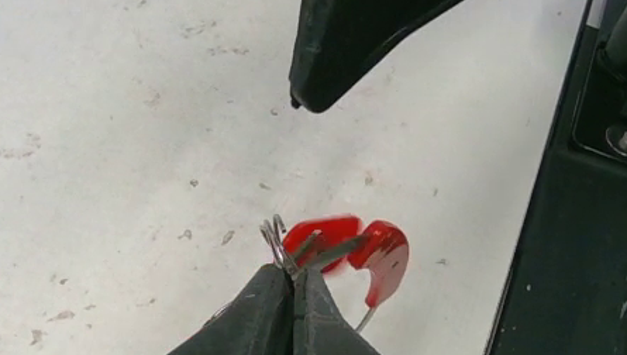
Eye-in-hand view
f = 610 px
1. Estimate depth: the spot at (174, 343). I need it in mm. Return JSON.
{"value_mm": 313}
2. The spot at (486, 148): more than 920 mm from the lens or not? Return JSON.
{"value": false}
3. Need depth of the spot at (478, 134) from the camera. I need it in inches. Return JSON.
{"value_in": 16.5}
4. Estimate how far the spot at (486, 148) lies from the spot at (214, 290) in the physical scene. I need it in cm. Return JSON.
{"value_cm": 20.6}
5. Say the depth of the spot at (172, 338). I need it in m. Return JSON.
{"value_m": 0.314}
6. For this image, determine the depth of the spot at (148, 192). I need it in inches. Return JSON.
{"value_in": 14.5}
